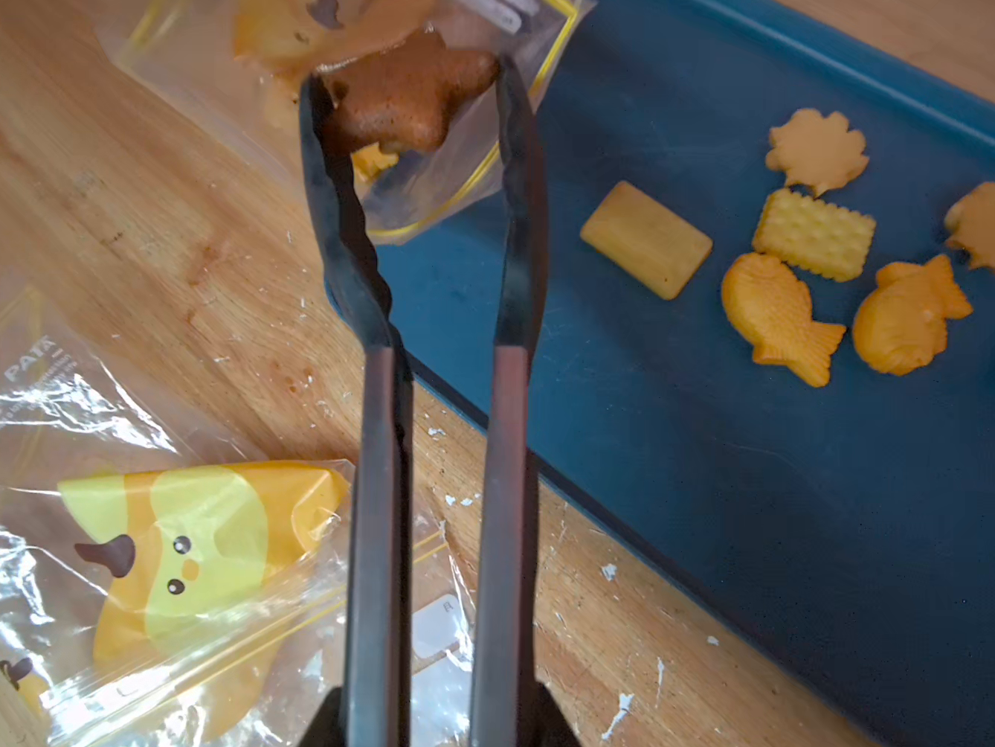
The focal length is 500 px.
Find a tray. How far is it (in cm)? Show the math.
Position in the image: (743, 492)
Endpoints: (732, 628), (985, 101)
Size in the image = sqrt((985 - 732)^2 + (628 - 101)^2) = 585 px
True size ≈ 27.2 cm
Depth = focal length * true size / size in the image = 500 * 27.2 / 585 = 23.2 cm
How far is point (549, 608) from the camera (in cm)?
23.0
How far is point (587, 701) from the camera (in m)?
0.221
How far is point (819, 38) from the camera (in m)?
0.265
